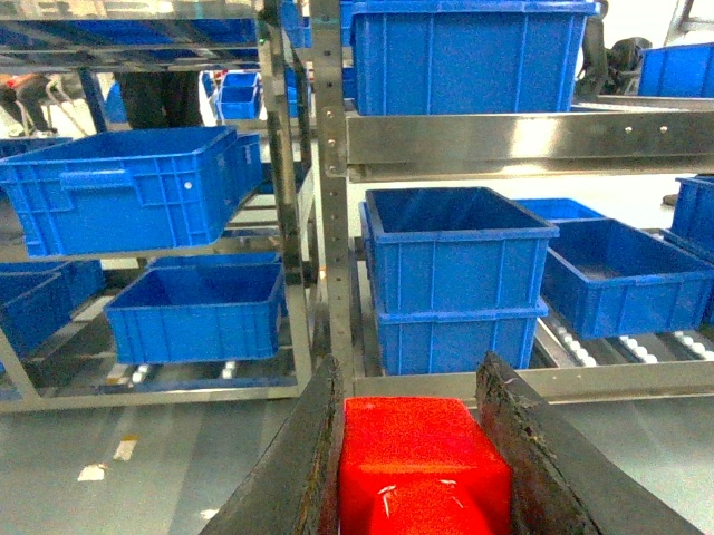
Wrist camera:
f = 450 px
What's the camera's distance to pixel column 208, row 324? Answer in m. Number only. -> 1.146
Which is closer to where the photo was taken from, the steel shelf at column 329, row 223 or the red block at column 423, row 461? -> red block
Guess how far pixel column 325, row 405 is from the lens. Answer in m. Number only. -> 0.078
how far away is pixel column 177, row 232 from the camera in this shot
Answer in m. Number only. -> 0.773
